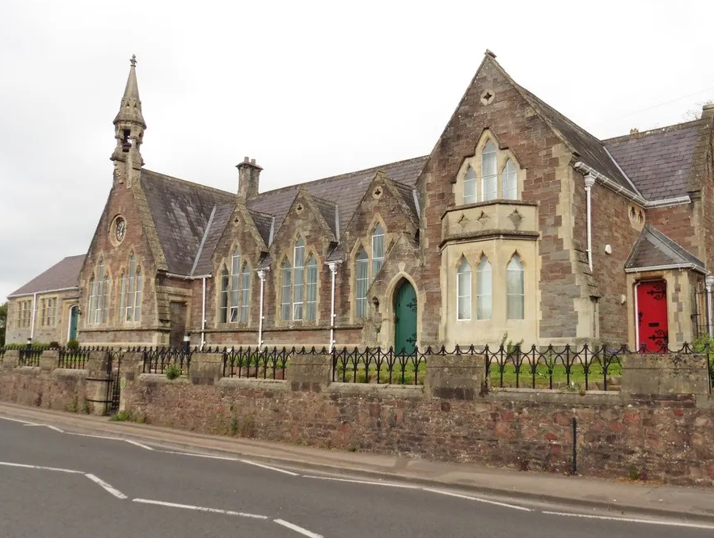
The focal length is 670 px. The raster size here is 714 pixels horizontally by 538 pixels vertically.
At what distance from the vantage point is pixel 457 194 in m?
21.6

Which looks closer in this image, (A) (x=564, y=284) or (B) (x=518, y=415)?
(B) (x=518, y=415)

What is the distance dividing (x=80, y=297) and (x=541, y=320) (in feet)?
98.9

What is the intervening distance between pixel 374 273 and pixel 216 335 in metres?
10.2

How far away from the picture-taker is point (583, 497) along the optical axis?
388 inches

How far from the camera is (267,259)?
31530mm

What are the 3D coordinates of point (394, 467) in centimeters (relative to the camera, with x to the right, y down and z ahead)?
(70, 371, 1255)

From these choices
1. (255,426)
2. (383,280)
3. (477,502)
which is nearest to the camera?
(477,502)

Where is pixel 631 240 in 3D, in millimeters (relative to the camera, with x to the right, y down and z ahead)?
(9158, -959, 22075)

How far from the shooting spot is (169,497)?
32.2ft

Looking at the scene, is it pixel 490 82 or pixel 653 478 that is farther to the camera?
pixel 490 82

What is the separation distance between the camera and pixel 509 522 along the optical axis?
8553 mm

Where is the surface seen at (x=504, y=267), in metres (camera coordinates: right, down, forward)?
(4.35, -0.04, 19.66)

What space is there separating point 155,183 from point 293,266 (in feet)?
42.1

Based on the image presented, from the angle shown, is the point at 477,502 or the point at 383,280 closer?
the point at 477,502

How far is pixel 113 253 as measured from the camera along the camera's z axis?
3797cm

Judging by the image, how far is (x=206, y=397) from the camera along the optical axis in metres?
18.1

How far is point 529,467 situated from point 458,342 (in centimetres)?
825

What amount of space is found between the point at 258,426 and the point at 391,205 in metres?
12.1

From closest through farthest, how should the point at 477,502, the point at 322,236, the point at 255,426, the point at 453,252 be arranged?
the point at 477,502 < the point at 255,426 < the point at 453,252 < the point at 322,236

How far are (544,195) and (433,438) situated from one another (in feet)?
31.6

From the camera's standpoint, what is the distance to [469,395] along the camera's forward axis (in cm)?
1283

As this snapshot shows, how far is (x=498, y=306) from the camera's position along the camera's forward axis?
767 inches
